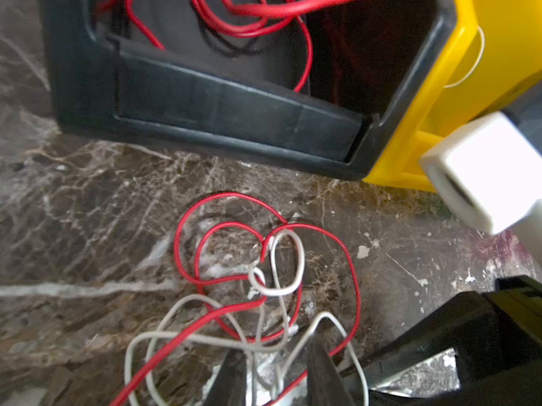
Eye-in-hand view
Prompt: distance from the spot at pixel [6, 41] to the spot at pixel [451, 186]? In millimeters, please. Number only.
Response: 162

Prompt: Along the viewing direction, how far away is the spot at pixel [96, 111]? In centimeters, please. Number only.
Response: 7.7

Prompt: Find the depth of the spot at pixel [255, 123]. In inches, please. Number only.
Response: 3.8

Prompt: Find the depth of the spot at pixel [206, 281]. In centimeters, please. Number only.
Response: 11.2

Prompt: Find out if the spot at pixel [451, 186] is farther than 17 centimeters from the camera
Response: No

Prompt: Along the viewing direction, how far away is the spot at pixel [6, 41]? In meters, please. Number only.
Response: 0.100

